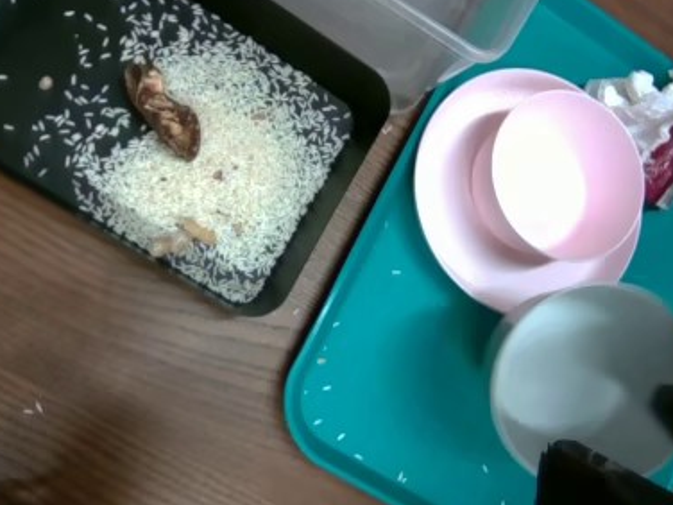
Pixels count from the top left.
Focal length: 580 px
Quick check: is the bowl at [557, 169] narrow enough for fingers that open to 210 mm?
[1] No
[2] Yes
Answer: [2]
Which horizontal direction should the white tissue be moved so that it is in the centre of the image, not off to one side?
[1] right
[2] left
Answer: [2]
